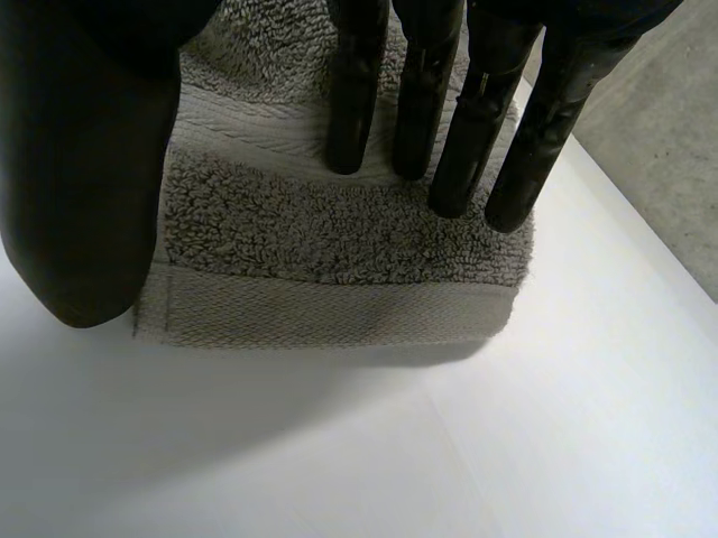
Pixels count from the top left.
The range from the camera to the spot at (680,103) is 0.523 metres.
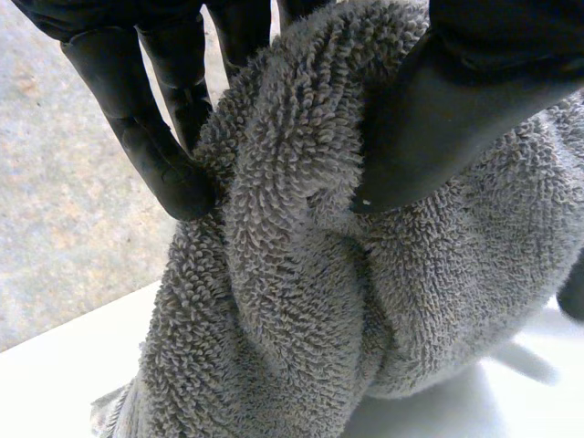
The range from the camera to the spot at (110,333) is 0.568 metres.
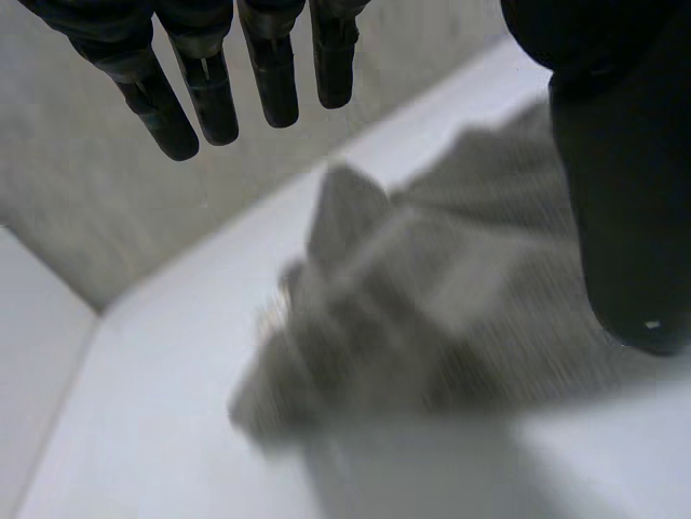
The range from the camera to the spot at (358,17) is 0.677 metres.
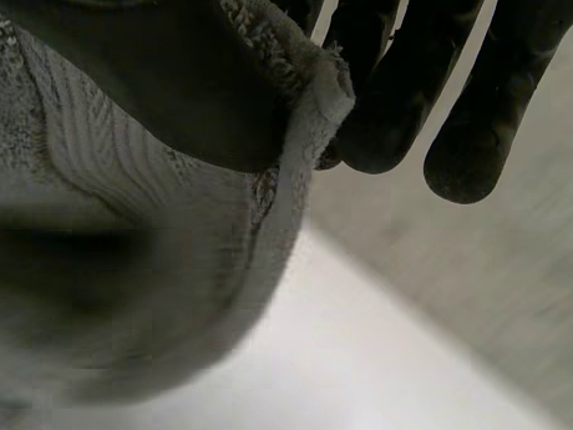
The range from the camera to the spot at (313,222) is 0.689 metres.
